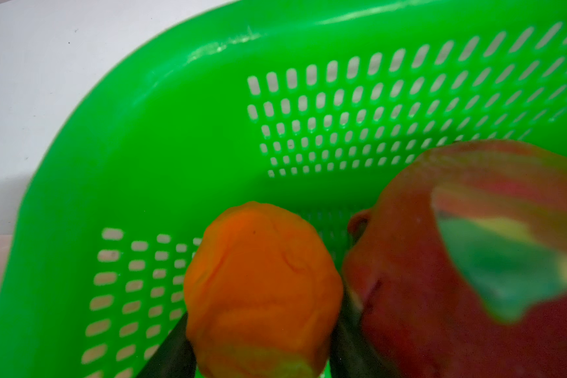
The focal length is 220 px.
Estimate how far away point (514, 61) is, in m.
0.078
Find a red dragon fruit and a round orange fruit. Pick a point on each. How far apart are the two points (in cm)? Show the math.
Red dragon fruit: pixel (427, 289), depth ≈ 6.3 cm
Round orange fruit: pixel (262, 282), depth ≈ 7.5 cm
Gap in the image plane ≈ 4.8 cm
Depth gap = 7.5 - 6.3 = 1.2 cm
Total distance = sqrt(gap in the image plane^2 + depth gap^2) = sqrt(4.8^2 + 1.2^2) = 4.9 cm
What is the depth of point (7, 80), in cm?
25.1
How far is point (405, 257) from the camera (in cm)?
7.1
